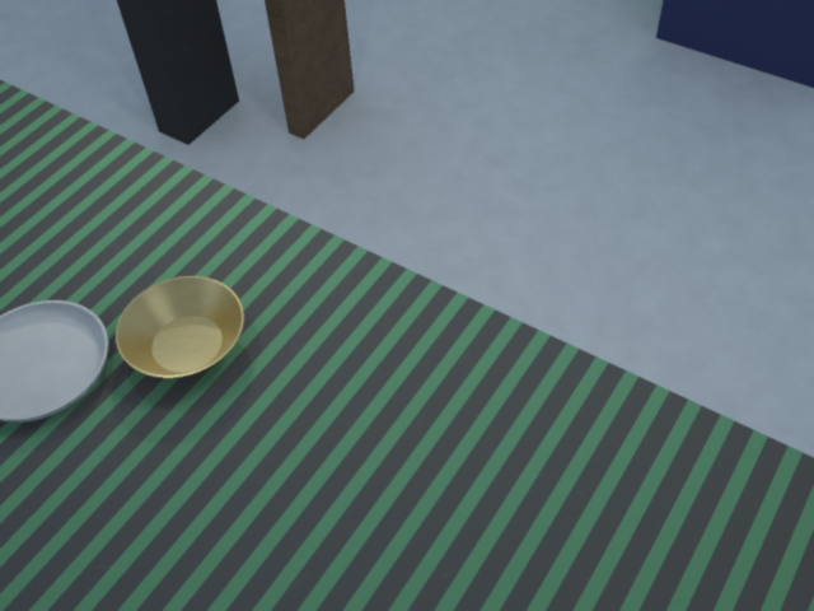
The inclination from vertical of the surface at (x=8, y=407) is 88°.
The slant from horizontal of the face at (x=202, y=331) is 0°.
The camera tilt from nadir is 39°.
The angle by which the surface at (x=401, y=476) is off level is 0°.
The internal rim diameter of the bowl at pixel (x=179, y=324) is 5.8 inches.
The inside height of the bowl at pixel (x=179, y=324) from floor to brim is 1.5 inches.
